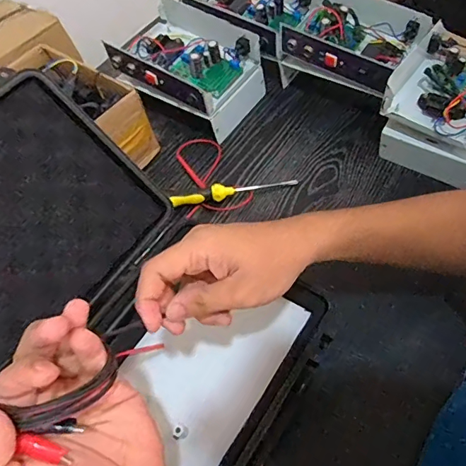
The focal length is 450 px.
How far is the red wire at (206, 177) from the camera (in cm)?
69.3
